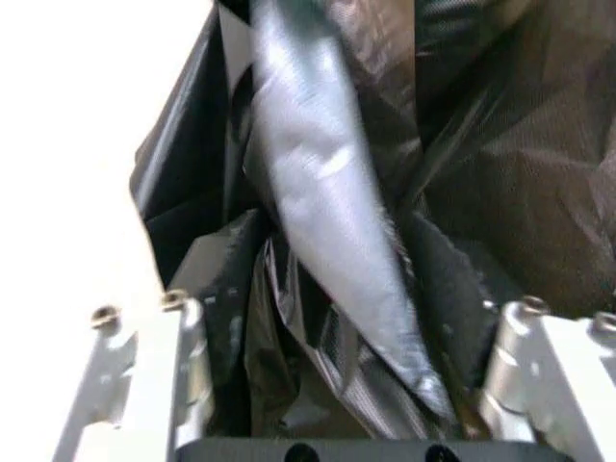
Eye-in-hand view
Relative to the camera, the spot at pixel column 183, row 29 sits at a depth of 10 inches.
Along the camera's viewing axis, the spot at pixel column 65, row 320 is 9 inches out.
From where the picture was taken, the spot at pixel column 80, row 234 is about 9 inches away.
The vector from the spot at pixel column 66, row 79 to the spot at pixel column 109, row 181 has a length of 2 inches.
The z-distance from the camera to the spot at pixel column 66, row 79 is 9 inches.
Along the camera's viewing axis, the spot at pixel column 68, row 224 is 9 inches out.
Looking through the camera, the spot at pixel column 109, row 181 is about 9 inches away.
